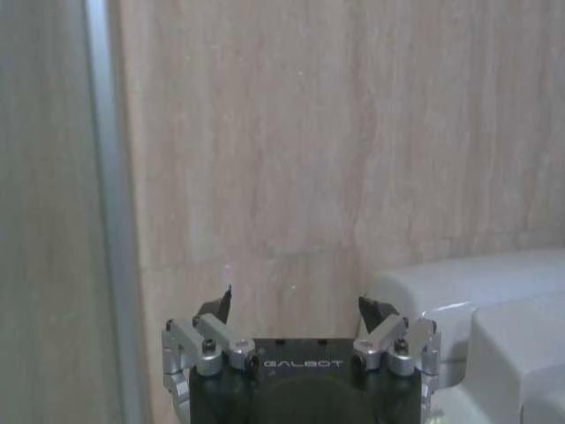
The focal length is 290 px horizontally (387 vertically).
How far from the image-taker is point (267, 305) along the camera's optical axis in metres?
0.444

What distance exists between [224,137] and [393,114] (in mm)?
283

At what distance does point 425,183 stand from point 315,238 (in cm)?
22.1

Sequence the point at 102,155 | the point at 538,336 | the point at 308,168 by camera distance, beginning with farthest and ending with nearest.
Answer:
1. the point at 308,168
2. the point at 102,155
3. the point at 538,336

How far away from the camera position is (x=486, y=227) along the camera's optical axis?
1.808ft

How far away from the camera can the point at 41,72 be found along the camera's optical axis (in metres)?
0.357

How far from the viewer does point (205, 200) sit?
407 mm

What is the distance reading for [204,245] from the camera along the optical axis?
1.347 ft

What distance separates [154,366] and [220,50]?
13.67 inches

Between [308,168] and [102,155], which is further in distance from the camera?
[308,168]

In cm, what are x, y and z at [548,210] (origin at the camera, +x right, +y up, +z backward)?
(53.2, 1.7, -57.6)

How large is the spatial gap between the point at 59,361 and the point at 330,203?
43.4cm

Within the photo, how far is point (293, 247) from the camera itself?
44.7cm

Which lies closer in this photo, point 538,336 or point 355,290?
point 538,336

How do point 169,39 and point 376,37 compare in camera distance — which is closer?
point 169,39

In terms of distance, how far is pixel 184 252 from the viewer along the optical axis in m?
0.403

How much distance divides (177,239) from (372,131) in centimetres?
33.4

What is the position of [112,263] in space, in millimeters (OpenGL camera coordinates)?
(-232, -42, -375)

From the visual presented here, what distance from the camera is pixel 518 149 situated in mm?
549

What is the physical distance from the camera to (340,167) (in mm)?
462

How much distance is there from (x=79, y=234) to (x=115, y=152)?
9.6 centimetres

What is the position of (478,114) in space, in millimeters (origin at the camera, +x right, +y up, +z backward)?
(353, 149, -523)

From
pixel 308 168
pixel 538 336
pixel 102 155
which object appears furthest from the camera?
pixel 308 168
